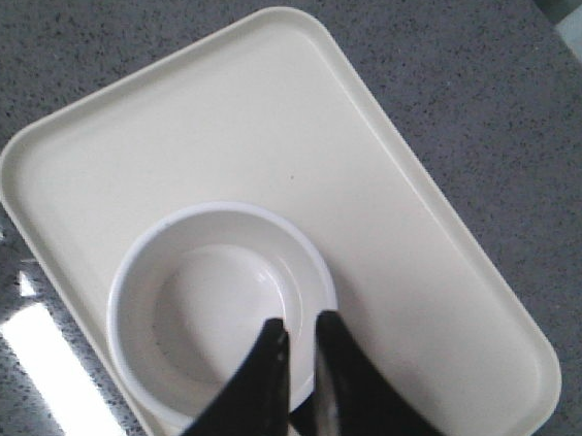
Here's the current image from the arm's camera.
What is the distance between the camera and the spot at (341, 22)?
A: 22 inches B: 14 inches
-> B
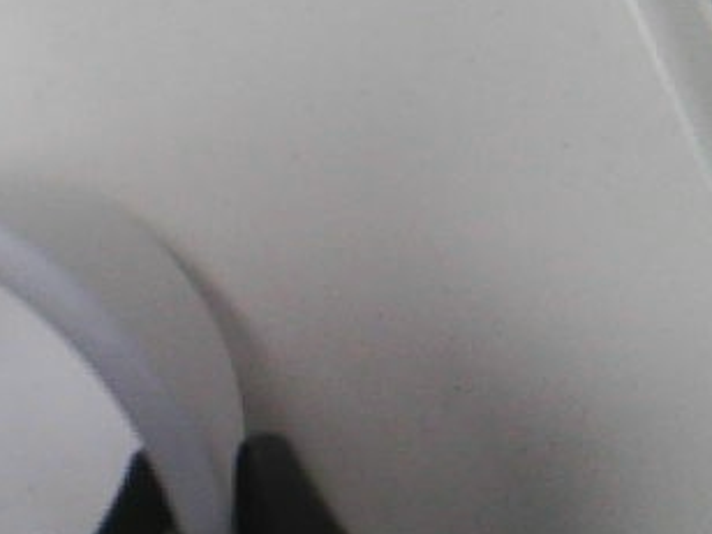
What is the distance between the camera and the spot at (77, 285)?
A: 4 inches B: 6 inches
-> A
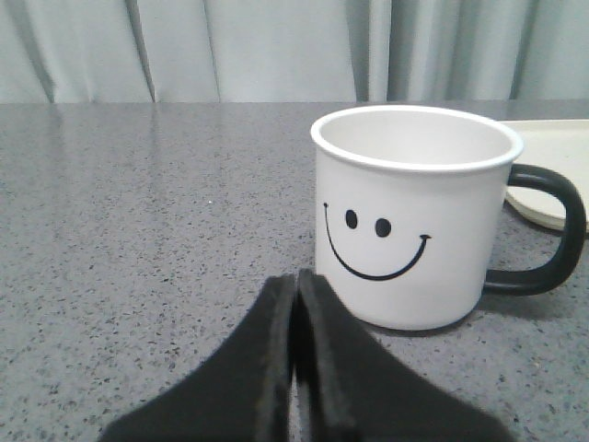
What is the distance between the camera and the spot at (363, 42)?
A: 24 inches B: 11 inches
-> A
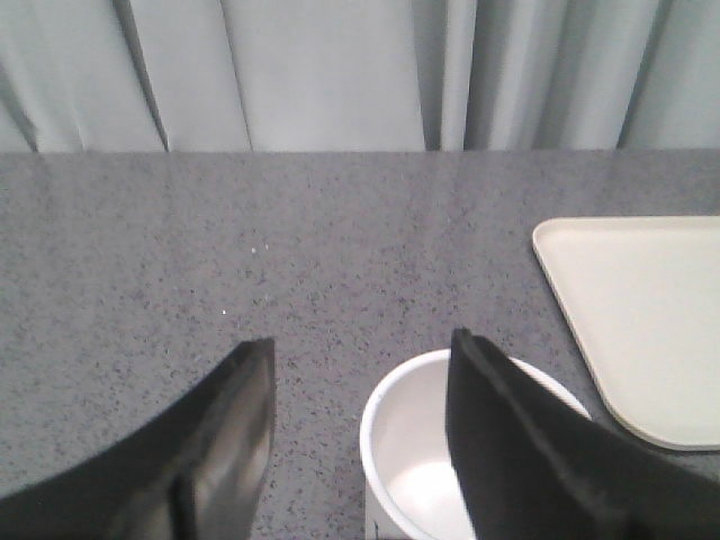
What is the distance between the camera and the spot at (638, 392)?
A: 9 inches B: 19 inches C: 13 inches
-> C
